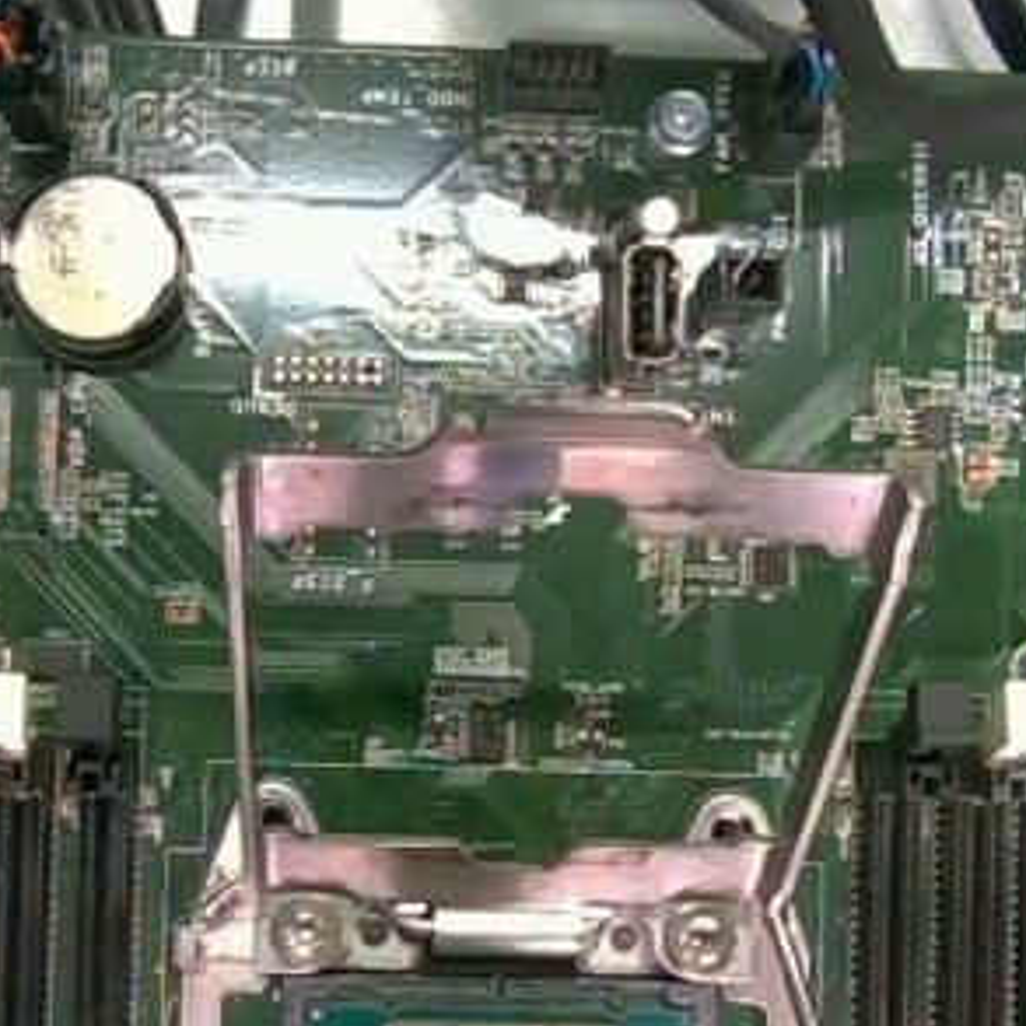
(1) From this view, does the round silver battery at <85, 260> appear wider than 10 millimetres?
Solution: yes
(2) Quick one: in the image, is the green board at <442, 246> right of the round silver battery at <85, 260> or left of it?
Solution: right
